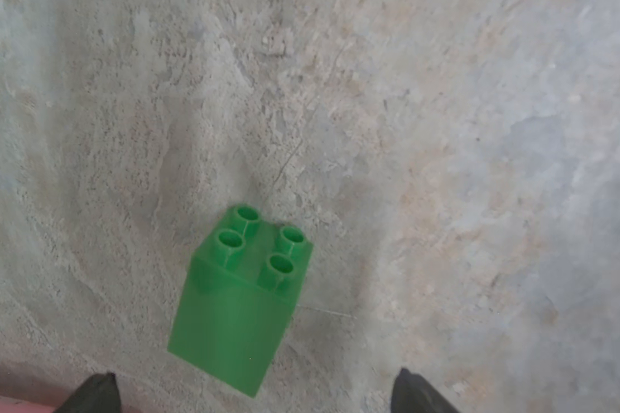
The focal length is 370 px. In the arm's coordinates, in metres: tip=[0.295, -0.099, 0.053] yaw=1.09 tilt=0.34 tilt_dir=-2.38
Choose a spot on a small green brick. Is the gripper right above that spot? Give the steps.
Small green brick: pixel (251, 262)
Going straight down, the gripper lands at: (295, 284)
Offset right in the picture ≈ -0.008 m
Offset up in the picture ≈ 0.020 m
Picture right, in the arm's axes = (cos(yaw), sin(yaw)) = (cos(1.09), sin(1.09)) = (0.462, 0.887)
Picture up, in the arm's axes = (-sin(yaw), cos(yaw)) = (-0.887, 0.462)
Move = offset right · picture right + offset up · picture up = -0.008 · (0.462, 0.887) + 0.020 · (-0.887, 0.462) = (-0.021, 0.002) m
Goal = tip + move = (0.295, -0.099) + (-0.021, 0.002) = (0.274, -0.097) m
Length of the move = √((-0.021)² + 0.002²) = 0.021 m
Lined up (within 0.02 m)? 0.021 ≥ 0.02, so no
